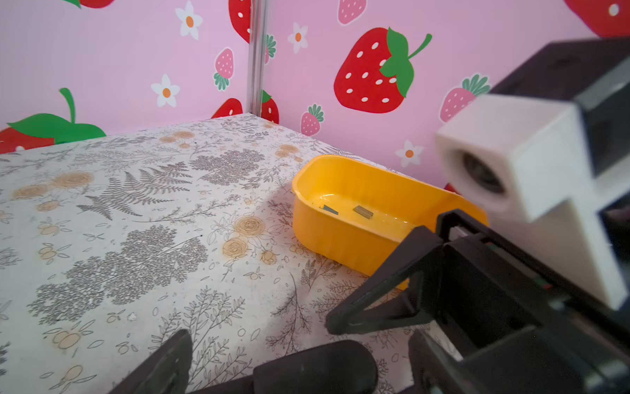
Question: Which of the spot at (570, 375) and the spot at (185, 313) is the camera farther from?
Answer: The spot at (185, 313)

Question: How far away does the spot at (311, 177) sit from the point where this was shot?
Answer: 332 mm

Question: distance camera the spot at (151, 316)
Answer: 180 mm

